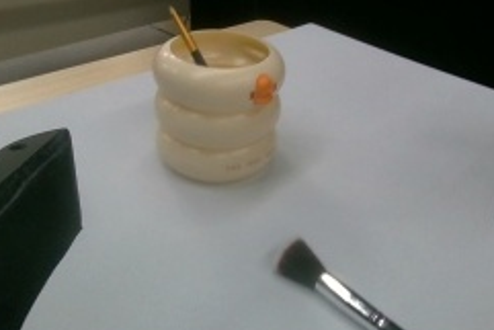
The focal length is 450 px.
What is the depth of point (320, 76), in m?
0.538
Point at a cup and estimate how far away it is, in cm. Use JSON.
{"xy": [218, 99], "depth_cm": 31.0}
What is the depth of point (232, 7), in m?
1.580
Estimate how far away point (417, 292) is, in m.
0.276
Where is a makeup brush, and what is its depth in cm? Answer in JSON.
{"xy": [300, 265], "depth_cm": 27.2}
